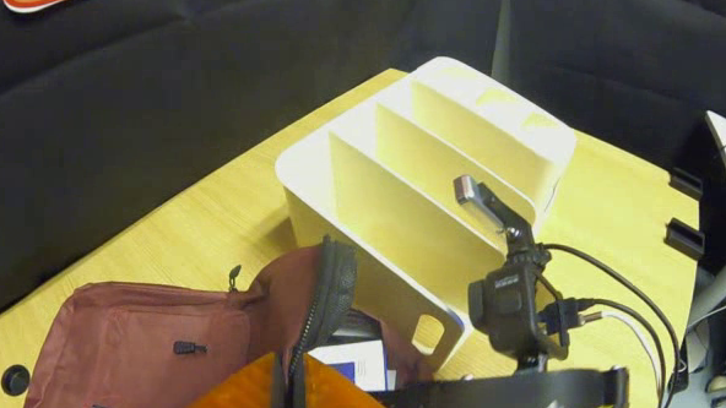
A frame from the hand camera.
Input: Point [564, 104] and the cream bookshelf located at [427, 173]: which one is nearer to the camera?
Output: the cream bookshelf located at [427, 173]
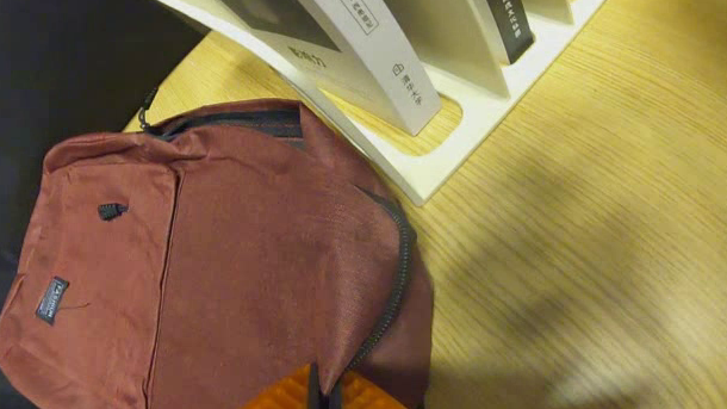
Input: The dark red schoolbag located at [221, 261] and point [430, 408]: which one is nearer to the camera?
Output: point [430, 408]
